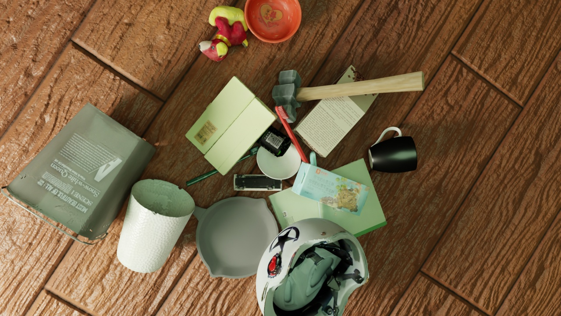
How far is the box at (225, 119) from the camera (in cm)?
89.5
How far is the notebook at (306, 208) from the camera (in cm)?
98.5
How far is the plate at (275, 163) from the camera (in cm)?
94.3
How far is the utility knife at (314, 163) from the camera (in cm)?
96.0
